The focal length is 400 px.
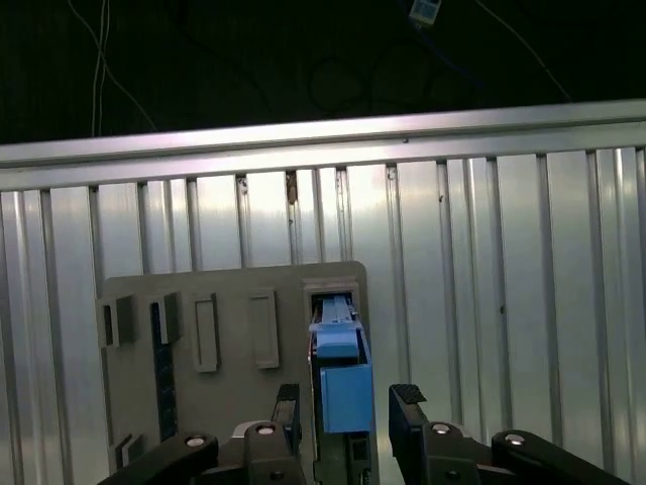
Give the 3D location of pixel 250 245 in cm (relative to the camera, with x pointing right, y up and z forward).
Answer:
(-5.6, 0.2, 32.2)

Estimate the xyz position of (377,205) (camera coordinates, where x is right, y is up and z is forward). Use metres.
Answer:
(0.045, 0.033, 0.320)

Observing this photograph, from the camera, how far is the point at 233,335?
12.31 inches

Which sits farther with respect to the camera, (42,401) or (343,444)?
(42,401)

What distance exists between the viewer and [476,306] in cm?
32.3

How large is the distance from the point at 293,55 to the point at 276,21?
0.353 ft

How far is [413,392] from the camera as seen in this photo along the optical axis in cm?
15.0

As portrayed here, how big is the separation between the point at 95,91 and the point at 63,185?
3.230 feet

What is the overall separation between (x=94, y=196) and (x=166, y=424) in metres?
0.19

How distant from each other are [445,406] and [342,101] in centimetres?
94.4

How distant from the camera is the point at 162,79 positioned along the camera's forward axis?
3.660 feet

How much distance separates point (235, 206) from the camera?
32.1cm

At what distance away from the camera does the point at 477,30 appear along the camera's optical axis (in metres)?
1.11

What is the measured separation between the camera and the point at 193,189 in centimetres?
32.5

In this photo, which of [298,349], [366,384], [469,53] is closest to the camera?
[366,384]

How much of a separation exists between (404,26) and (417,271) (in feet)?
3.37

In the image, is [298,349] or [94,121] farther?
[94,121]

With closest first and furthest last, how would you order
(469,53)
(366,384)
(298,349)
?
(366,384), (298,349), (469,53)

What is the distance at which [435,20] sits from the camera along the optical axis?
3.646 ft

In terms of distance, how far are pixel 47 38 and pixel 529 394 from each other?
4.680 ft

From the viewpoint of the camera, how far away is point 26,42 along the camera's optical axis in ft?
3.69

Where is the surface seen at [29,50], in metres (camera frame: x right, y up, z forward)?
(-0.825, 0.559, 1.124)

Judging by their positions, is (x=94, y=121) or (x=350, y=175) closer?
(x=350, y=175)
